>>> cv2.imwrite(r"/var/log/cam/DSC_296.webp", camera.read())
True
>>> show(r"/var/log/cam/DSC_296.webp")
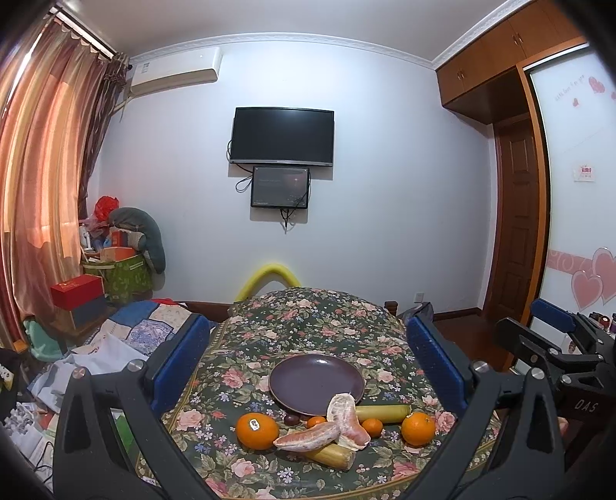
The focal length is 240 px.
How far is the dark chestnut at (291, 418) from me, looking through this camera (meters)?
Its depth is about 0.33 meters.

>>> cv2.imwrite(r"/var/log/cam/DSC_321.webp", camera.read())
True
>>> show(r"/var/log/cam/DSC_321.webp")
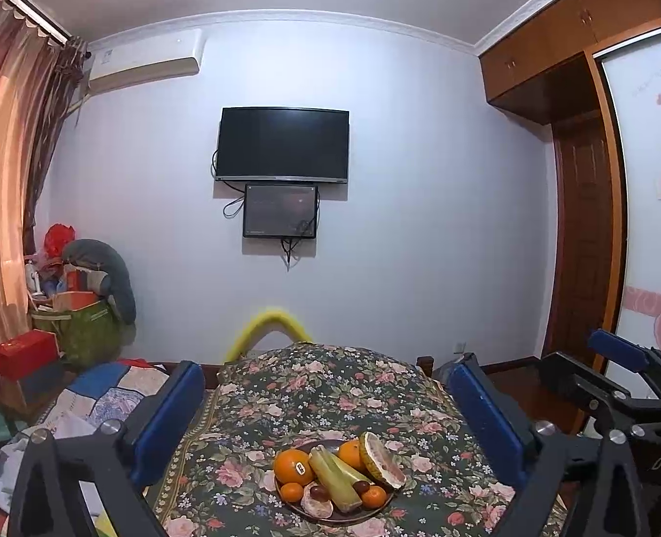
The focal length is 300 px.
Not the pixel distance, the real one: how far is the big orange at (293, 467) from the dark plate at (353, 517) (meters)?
They're about 0.12 meters apart.

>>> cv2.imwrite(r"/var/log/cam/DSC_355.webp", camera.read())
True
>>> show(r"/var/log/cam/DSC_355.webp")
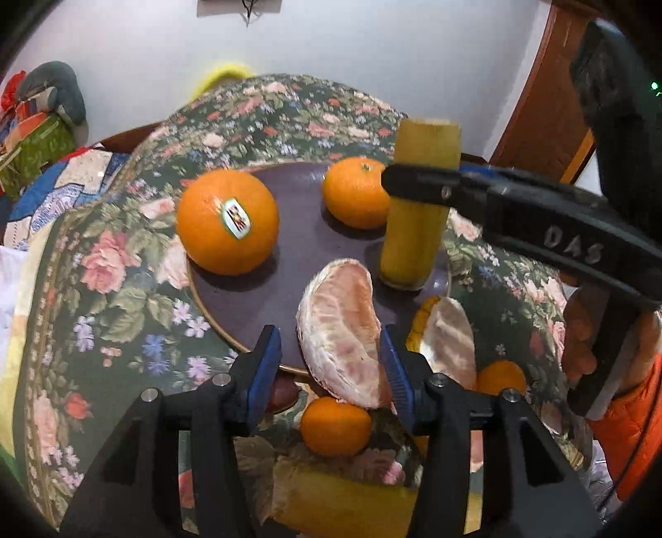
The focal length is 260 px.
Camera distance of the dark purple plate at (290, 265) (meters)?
The dark purple plate at (290, 265) sits about 0.18 meters away.

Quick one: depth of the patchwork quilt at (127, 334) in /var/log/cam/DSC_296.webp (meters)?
Depth: 0.72 meters.

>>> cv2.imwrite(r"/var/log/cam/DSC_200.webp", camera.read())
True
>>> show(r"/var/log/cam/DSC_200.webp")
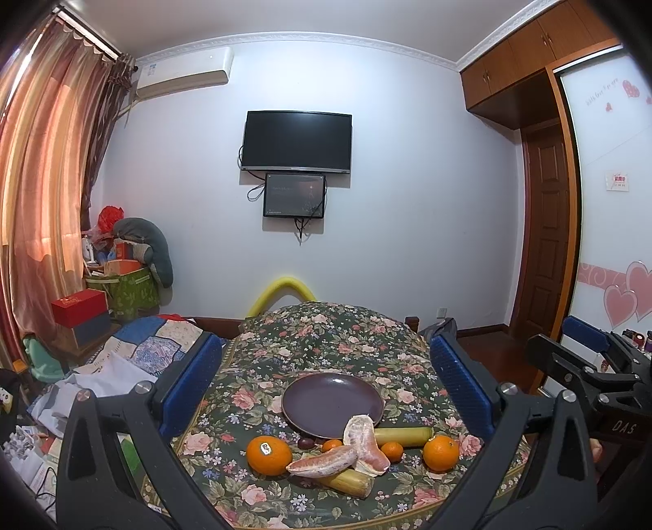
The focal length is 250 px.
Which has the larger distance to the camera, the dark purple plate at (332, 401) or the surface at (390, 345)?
The surface at (390, 345) lies farther out.

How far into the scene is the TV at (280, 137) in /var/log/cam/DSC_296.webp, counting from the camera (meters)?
Estimated at 1.53 meters.

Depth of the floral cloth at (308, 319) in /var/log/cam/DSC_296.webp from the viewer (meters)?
Looks like 0.78 meters.

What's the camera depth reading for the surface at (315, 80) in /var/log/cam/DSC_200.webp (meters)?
Maybe 1.52 meters.

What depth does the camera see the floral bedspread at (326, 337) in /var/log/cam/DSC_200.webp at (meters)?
Roughly 0.77 meters from the viewpoint.

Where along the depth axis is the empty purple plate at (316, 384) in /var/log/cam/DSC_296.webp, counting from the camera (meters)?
0.44 meters from the camera.

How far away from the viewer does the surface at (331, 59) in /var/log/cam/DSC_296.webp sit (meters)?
About 1.53 meters from the camera.

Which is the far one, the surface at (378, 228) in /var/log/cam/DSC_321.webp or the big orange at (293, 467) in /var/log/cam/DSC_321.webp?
The surface at (378, 228) in /var/log/cam/DSC_321.webp.

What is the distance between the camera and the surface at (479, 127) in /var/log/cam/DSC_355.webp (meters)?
Depth: 1.64 meters.

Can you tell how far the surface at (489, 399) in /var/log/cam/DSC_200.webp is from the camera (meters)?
About 0.06 meters.

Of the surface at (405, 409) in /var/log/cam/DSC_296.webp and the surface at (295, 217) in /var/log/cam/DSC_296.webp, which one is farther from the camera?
I'd go with the surface at (295, 217) in /var/log/cam/DSC_296.webp.

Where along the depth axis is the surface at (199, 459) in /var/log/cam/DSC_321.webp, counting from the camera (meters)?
0.41 meters from the camera.

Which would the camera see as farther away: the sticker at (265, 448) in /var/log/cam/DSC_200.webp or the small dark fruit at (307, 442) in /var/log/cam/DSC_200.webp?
I think the small dark fruit.

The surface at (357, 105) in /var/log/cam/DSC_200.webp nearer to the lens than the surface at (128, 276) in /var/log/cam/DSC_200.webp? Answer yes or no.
No

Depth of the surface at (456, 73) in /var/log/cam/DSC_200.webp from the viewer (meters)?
1.60 meters.

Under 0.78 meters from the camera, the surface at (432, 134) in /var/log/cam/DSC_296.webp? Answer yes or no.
No

